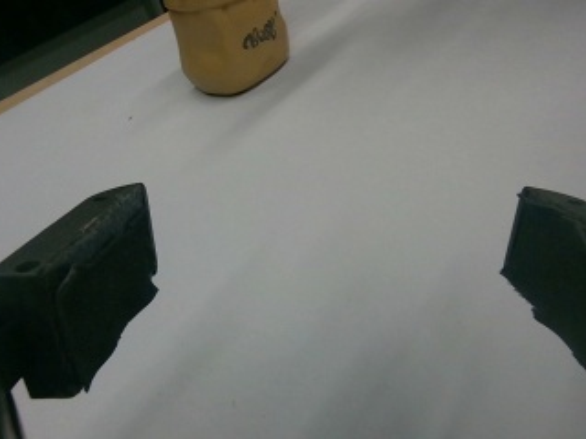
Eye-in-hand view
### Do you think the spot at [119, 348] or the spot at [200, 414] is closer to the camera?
The spot at [200, 414].

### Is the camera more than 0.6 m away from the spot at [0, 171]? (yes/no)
No.

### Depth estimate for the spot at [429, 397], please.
About 0.126 m.

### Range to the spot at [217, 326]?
About 0.161 m.

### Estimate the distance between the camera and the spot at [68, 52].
About 1.555 m.

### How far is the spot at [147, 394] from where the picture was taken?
About 0.147 m.

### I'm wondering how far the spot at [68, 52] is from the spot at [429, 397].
About 1.839 m.

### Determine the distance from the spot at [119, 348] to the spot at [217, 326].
About 0.041 m.

